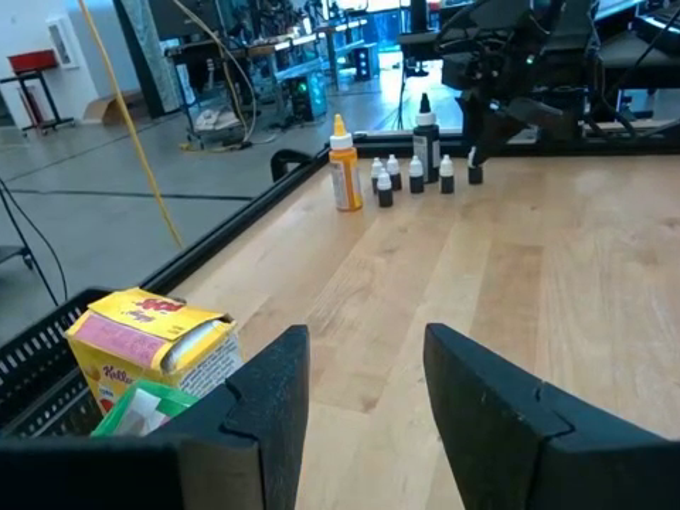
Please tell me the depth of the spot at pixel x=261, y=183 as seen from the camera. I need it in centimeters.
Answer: 336
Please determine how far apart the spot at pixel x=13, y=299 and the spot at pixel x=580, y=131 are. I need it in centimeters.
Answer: 262
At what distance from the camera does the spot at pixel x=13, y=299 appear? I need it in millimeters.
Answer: 2274
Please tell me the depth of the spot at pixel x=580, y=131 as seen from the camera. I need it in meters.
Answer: 0.68
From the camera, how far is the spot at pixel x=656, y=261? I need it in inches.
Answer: 16
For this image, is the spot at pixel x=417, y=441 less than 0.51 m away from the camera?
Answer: yes
